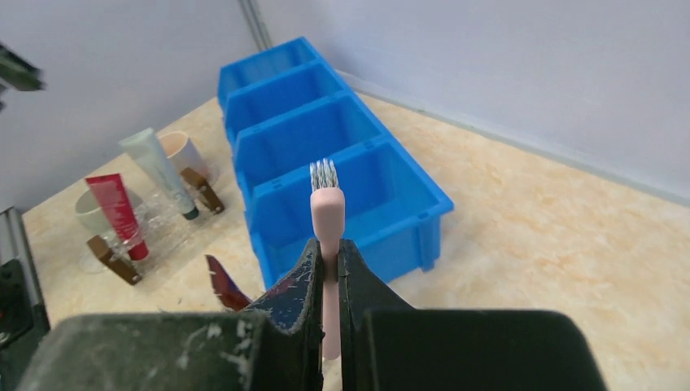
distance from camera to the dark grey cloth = Not in view.
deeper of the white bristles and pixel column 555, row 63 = Pixel column 555, row 63.
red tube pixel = column 118, row 214
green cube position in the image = No green cube in view.
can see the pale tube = Yes.
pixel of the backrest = No backrest in this image.
